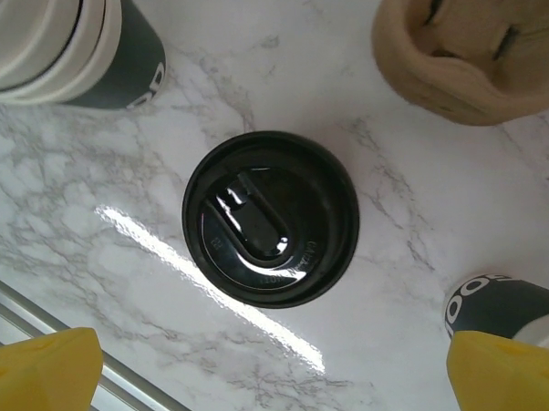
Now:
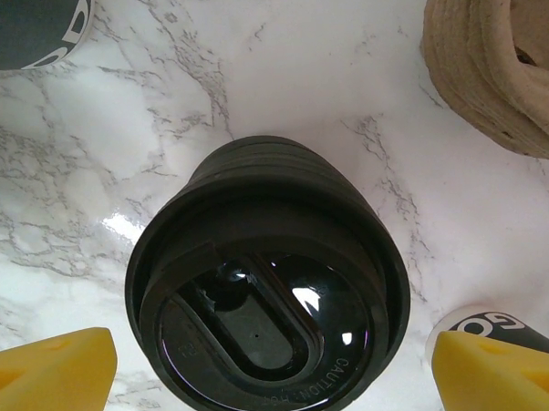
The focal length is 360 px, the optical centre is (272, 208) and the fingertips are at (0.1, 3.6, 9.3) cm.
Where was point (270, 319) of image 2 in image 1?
[264, 215]
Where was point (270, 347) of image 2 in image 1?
[264, 235]
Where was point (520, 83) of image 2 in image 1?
[421, 65]
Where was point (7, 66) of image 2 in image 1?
[118, 105]
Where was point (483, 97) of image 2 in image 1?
[413, 81]
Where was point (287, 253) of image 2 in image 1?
[267, 166]
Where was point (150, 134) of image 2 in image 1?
[203, 147]
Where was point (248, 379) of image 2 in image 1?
[253, 260]
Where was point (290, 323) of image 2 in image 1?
[275, 216]
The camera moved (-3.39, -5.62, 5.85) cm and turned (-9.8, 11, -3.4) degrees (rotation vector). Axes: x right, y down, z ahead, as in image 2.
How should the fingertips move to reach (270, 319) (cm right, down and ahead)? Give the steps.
Match in image 1: (264, 215)
Lens distortion: small
Without the rotation = (264, 215) rotated by (9.8, -11, 3.4) degrees = (195, 150)
Parallax in y = 150 - 319 = -169 px
Pixels from centre = 150 - 208 = -58 px
Depth = (focal length * move down - pixels from centre * move ahead) / parallax = (360 * (-5.62) - (-58) * 5.85) / (-169) = (-2023.2 - (-339.3)) / (-169) = -1683.9 / (-169) = 10.0 cm
Right of the camera = (x - centre x) * depth / focal length = (270 - 272) * 10.0 / 360 = -0.1 cm
Down from the camera = (y - centre y) * depth / focal length = (319 - 208) * 10.0 / 360 = 3.1 cm
From the fingertips = (right, down, depth) - fingertips = (-0.1, 3.1, 10.0) - (0.1, 3.6, 9.3) = (-0.2, -0.5, 0.7) cm
Between the fingers? maybe
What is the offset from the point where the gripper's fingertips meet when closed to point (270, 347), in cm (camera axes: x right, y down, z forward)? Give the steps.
Match in image 1: (264, 235)
Lens distortion: small
Without the rotation = (264, 235) rotated by (9.8, -11, 3.4) degrees = (194, 170)
Parallax in y = 170 - 347 = -177 px
Pixels from centre = 170 - 208 = -38 px
Depth = (focal length * move down - pixels from centre * move ahead) / parallax = (360 * (-5.62) - (-38) * 5.85) / (-177) = (-2023.2 - (-222.3)) / (-177) = -1800.9 / (-177) = 10.2 cm
Right of the camera = (x - centre x) * depth / focal length = (270 - 272) * 10.2 / 360 = -0.1 cm
Down from the camera = (y - centre y) * depth / focal length = (347 - 208) * 10.2 / 360 = 3.9 cm
From the fingertips = (right, down, depth) - fingertips = (-0.1, 3.9, 10.2) - (0.1, 3.6, 9.3) = (-0.2, 0.3, 0.9) cm
Between the fingers? maybe
